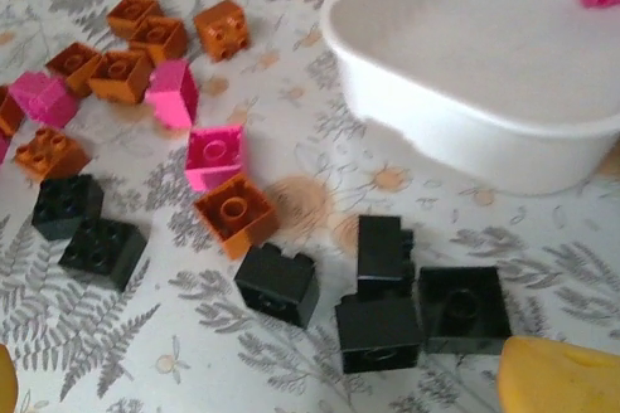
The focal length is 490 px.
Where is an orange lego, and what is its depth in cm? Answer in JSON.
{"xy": [237, 213], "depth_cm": 25.7}
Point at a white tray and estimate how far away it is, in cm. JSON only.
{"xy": [466, 45], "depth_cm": 31.7}
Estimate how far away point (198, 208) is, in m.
0.252
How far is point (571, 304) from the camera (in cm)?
21.3
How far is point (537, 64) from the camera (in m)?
0.297
